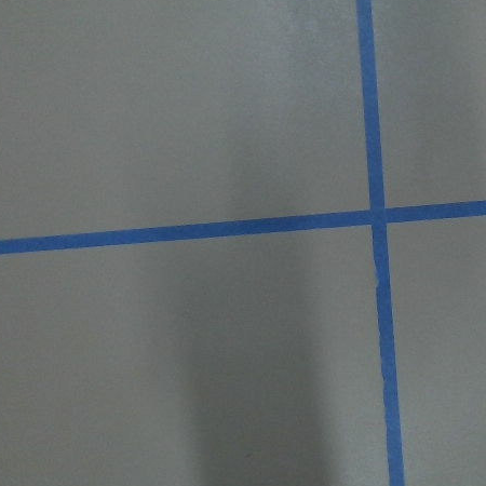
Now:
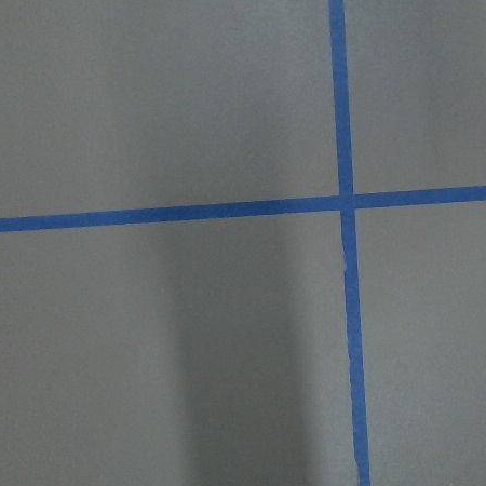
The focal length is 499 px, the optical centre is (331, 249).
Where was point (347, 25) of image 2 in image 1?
[376, 42]
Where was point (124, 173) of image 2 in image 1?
[150, 190]
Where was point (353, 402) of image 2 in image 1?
[387, 426]
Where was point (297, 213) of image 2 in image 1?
[327, 228]
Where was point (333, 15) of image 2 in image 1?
[362, 33]
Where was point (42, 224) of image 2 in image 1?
[63, 242]
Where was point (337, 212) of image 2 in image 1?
[368, 226]
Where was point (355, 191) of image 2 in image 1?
[387, 205]
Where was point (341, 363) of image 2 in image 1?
[374, 384]
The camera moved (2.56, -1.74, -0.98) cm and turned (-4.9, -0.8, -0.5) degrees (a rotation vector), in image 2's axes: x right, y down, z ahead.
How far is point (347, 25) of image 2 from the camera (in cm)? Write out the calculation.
Same point in image 1: (376, 42)
Lens distortion: small
Corrected for the turn = (376, 42) rotated by (4.9, 0.8, 0.5) degrees = (387, -10)
Disparity in x = 387 − 347 = 40 px
Pixels from centre = 387 − 331 = 56 px
Depth = (focal length × move right − pixels from centre × move ahead) ÷ disparity = (499 × 2.56 − 56 × (-0.98)) ÷ 40 = (1277.44 − (-54.88)) ÷ 40 = 1332.32 ÷ 40 = 33.3 cm
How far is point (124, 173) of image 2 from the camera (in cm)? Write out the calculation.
Same point in image 1: (150, 190)
Lens distortion: small
Corrected for the turn = (150, 190) rotated by (4.9, 0.8, 0.5) degrees = (156, 145)
Disparity in x = 156 − 124 = 32 px
Pixels from centre = 156 − 331 = -175 px
Depth = (focal length × move right − pixels from centre × move ahead) ÷ disparity = (499 × 2.56 − (-175) × (-0.98)) ÷ 32 = (1277.44 − 171.5) ÷ 32 = 1105.94 ÷ 32 = 34.6 cm
